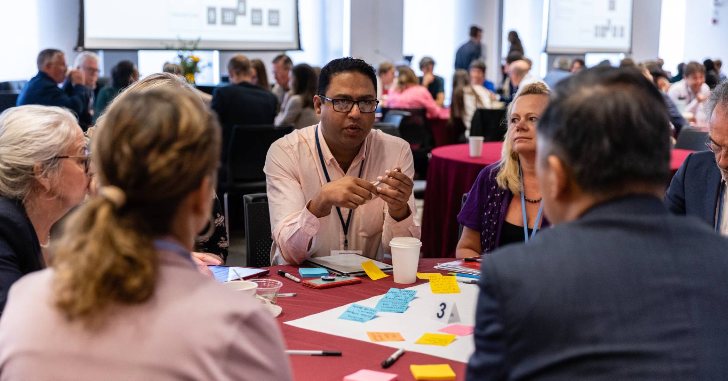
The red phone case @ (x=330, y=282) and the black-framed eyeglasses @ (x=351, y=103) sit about 1.7 feet from each other.
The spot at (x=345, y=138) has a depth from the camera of 7.9 feet.
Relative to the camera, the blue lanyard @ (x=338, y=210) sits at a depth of 7.9 feet.
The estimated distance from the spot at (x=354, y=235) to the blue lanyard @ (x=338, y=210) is 0.3 feet.
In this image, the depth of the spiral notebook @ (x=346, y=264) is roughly 7.1 feet.
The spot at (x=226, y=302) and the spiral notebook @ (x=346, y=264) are 2.7 feet apart.
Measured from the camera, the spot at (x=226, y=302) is 4.5 feet away.
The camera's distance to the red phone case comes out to 6.7 feet.
